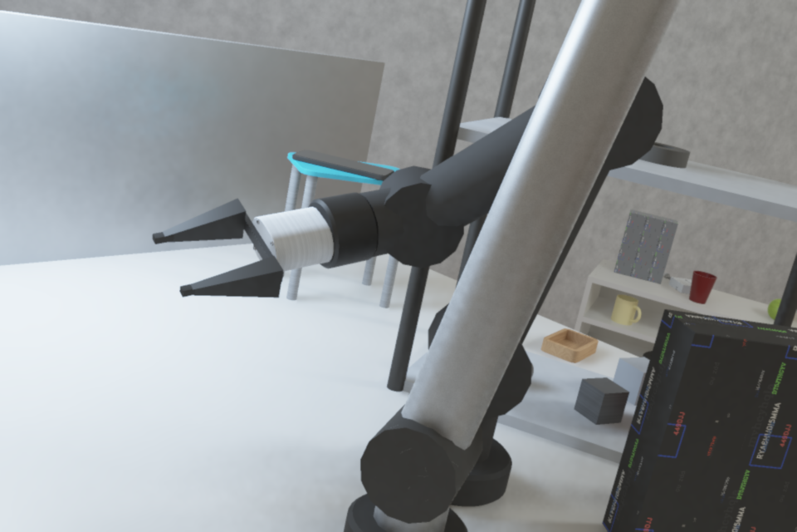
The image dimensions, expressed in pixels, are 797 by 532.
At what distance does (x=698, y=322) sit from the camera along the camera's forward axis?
32.17 inches

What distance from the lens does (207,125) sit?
4.778 feet

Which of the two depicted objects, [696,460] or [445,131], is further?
[445,131]

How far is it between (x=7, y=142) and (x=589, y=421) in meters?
0.845

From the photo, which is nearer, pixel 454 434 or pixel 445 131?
pixel 454 434

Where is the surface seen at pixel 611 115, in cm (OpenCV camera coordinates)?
(14.9, -10.6, 63.4)

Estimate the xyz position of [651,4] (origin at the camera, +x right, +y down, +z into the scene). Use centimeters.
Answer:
(17.0, -17.5, 60.6)

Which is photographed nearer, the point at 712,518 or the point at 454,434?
the point at 454,434

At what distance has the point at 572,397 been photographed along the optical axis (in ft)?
3.847

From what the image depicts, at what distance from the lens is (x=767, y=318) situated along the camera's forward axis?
2.763m

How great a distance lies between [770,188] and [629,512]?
0.439m

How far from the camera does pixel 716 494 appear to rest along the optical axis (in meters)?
0.840

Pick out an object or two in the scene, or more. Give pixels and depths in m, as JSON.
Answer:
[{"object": "cube", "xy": [601, 401], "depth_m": 1.095}]

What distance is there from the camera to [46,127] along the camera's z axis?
124.8 centimetres

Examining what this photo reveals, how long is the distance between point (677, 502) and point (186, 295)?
49.2 cm

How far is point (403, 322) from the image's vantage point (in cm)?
109.4

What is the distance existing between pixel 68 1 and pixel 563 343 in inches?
87.54

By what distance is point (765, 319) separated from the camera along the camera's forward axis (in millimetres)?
2750
